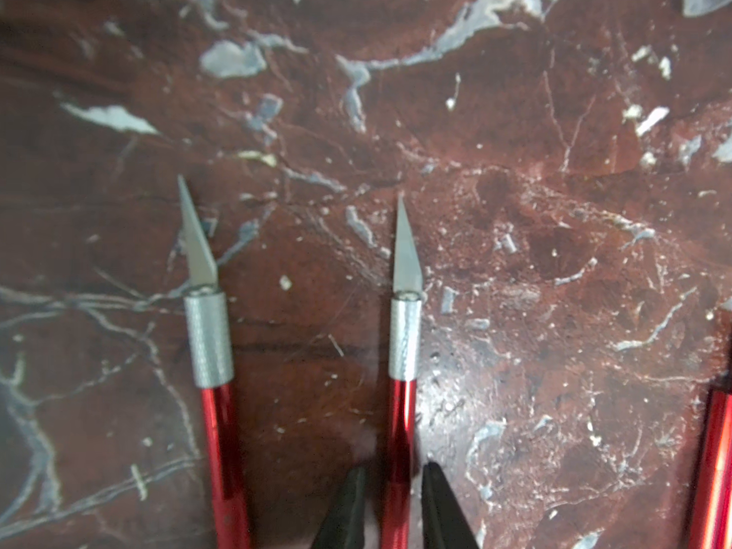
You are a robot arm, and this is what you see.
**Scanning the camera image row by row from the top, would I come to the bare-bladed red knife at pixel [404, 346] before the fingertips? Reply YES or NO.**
YES.

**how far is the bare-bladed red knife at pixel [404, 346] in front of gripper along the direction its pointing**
About 0.4 inches.

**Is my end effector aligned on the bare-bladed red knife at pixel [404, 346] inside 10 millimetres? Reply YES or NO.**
NO.

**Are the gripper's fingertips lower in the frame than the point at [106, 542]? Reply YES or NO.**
NO.

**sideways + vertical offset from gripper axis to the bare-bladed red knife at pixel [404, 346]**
Right by 0.1 inches and up by 1.4 inches.

